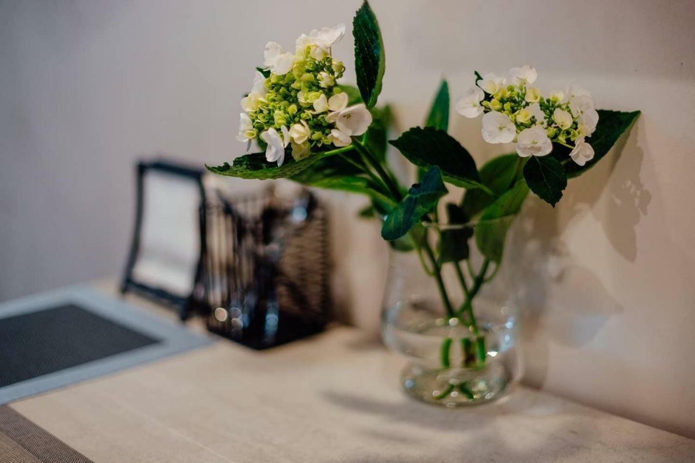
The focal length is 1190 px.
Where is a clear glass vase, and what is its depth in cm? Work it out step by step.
Pixel: (451, 317)
Edge pixels: (434, 225), (466, 405)
Apparent span = sqrt((466 - 434)^2 + (405 - 225)^2) = 183 px
Physical span ≈ 16.7 cm
Distance = focal length * physical span / apparent span = 1190 * 16.7 / 183 = 108.6 cm
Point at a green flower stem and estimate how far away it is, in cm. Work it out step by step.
Pixel: (378, 169)
Edge pixels: (353, 138), (402, 198)
Apparent span = sqrt((402 - 353)^2 + (198 - 138)^2) = 77 px
Physical span ≈ 6.7 cm
Distance = focal length * physical span / apparent span = 1190 * 6.7 / 77 = 103.5 cm
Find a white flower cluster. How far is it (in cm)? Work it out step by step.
Pixel: (301, 99)
Edge pixels: (272, 160), (340, 24)
Apparent span = sqrt((340 - 272)^2 + (160 - 24)^2) = 152 px
Physical span ≈ 12.4 cm
Distance = focal length * physical span / apparent span = 1190 * 12.4 / 152 = 97.1 cm
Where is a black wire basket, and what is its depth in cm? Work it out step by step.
Pixel: (265, 267)
Edge pixels: (263, 348), (267, 190)
Apparent span = sqrt((267 - 263)^2 + (348 - 190)^2) = 158 px
Physical span ≈ 16.7 cm
Distance = focal length * physical span / apparent span = 1190 * 16.7 / 158 = 125.8 cm
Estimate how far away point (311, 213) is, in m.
1.25
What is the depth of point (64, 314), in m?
1.32
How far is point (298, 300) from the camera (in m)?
1.25
